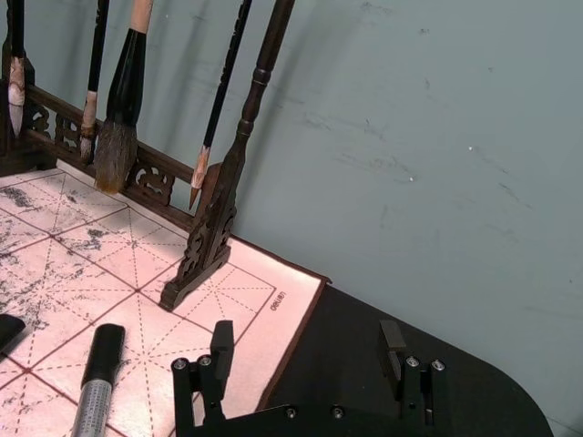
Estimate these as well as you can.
What is the distance between the camera and the surface at (286,213), in centimeters? Tell me briefly.
Answer: Around 42 centimeters.
How far is the surface at (325,271) from where the picture was taken, in centimeters? Tell me briefly.
Answer: 42 centimeters from the camera.
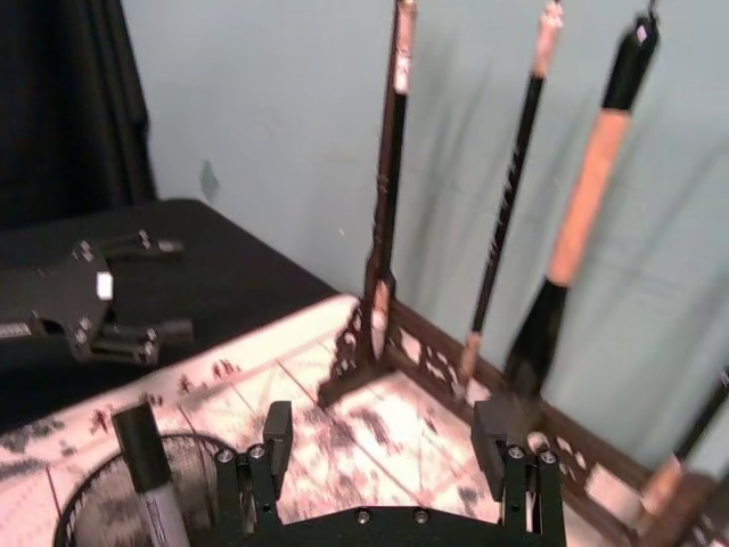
What is the distance between the camera and the surface at (513,18), in centimeters? Tell me briefly.
Answer: Around 32 centimeters.
How far is the surface at (706,51) from where the picture was taken, in centimeters? Tell me briefly.
Answer: 25 centimeters from the camera.
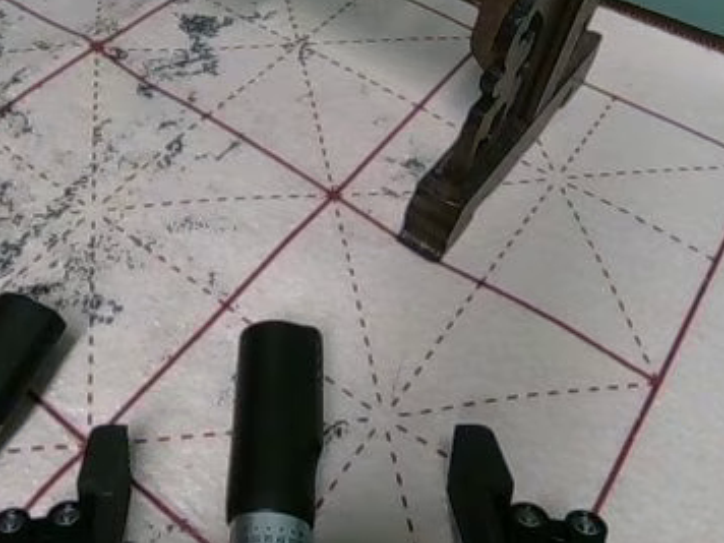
What is the distance between the camera and the surface at (94,62), in centimeters? Tell me briefly.
Answer: Around 25 centimeters.
How far is the surface at (564,114) from where the picture was taken, in centimeters? Tell me briefly.
Answer: 27 centimeters from the camera.
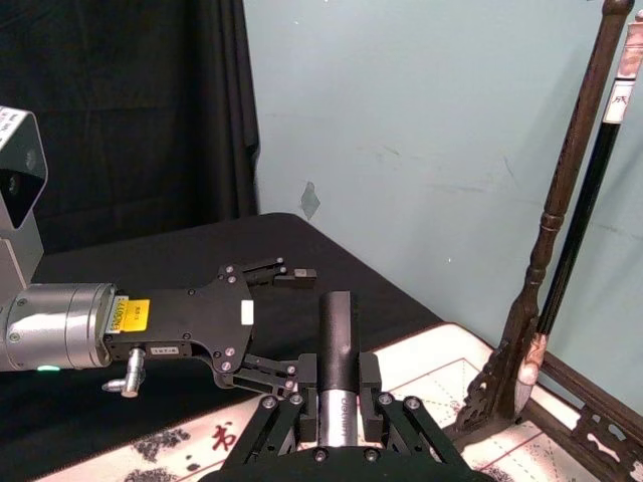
What is the distance between the camera and the surface at (505,421), in centimeters? Tell me briefly.
Answer: Around 33 centimeters.
How far is the surface at (382,427) from where the picture was taken, in centimeters? Tell me briefly.
Answer: 14 centimeters from the camera.
